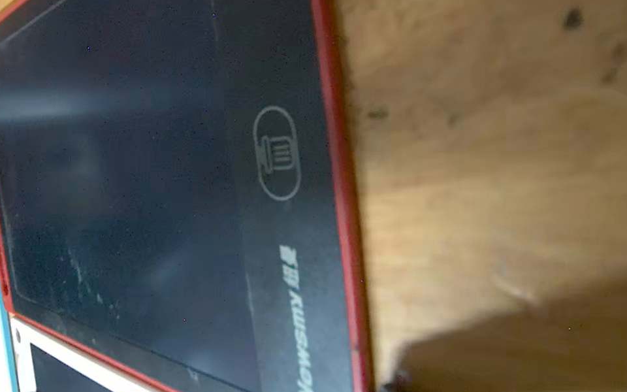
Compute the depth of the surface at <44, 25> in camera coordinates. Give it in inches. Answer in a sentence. Relative to the camera, the surface at <44, 25> sits at a depth of 5.9 inches.
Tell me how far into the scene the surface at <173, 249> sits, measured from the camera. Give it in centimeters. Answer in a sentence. Measured from the camera, the surface at <173, 249> is 12.7 centimeters away.
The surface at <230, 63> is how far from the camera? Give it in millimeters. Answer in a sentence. The estimated depth of the surface at <230, 63> from the camera is 106 millimeters.
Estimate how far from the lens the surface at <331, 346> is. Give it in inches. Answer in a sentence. The surface at <331, 346> appears at a camera distance of 4.2 inches.
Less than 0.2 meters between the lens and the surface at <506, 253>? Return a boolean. True
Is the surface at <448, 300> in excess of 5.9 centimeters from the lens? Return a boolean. True
